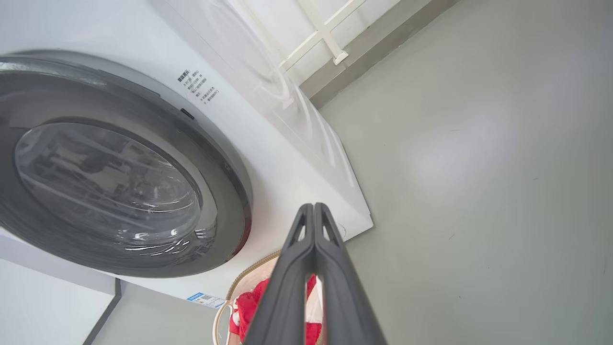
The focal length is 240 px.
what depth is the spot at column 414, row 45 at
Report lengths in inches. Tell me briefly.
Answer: That's 37.6 in.
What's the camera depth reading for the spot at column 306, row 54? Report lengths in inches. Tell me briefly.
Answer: Roughly 46.5 in.
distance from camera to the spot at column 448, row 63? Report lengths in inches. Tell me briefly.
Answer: Depth: 29.7 in.
